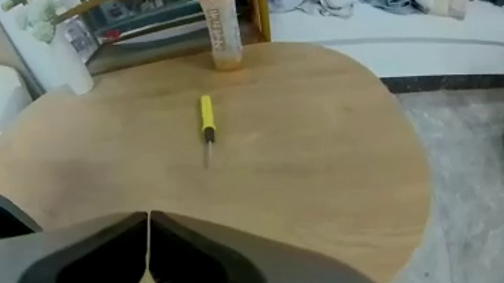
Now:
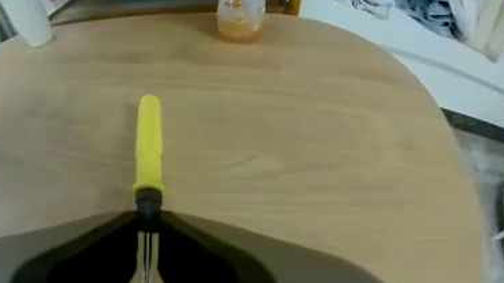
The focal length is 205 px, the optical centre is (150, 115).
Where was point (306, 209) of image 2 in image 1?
[279, 153]
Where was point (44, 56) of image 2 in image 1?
[90, 100]
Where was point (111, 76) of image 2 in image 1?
[151, 107]
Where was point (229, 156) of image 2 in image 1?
[233, 136]
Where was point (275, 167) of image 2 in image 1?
[259, 137]
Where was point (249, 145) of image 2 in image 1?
[243, 129]
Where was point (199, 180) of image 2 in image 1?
[219, 151]
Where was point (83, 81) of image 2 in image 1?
[132, 113]
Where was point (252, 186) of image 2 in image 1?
[248, 148]
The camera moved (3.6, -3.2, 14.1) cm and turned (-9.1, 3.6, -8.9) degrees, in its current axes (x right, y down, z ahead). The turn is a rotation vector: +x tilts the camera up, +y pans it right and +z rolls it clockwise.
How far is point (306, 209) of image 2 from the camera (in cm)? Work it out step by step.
In image 1: (279, 153)
Lens distortion: too large to triangulate
Depth by eye ≈ 11.8 cm
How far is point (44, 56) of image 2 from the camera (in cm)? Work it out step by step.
In image 1: (90, 100)
Lens distortion: too large to triangulate
Depth by eye ≈ 37.4 cm
